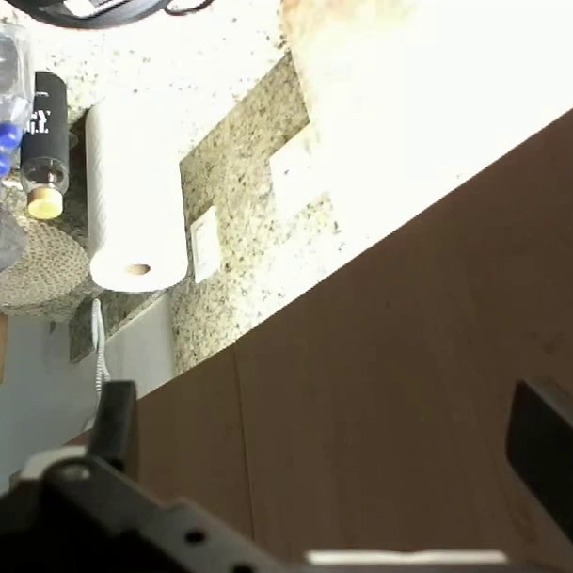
<question>When the paper towel roll is dragged toward the photo's centre, which side of it leads, left or right?</question>
<answer>right</answer>
<question>Sorting detections by x descending, would the paper towel roll come before or after an object sitting exactly at the image centre?</question>
<answer>after</answer>
